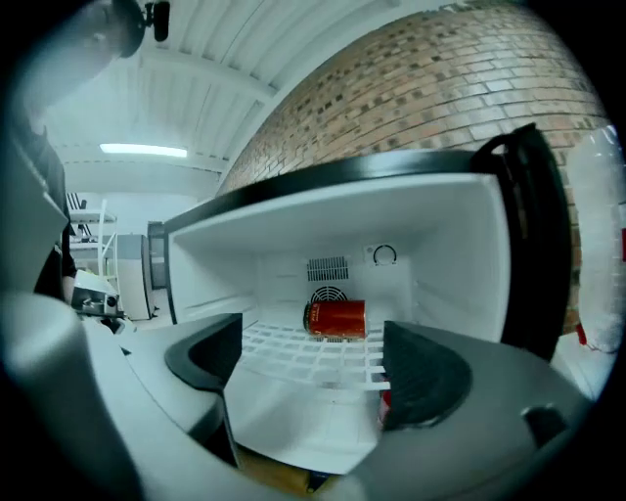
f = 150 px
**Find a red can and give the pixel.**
x=335, y=317

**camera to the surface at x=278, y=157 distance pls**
Estimated at 100.0 cm.

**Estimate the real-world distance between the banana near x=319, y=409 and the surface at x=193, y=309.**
No banana in view, so I can't say.

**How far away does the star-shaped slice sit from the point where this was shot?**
I don't see the star-shaped slice anywhere in the frame.

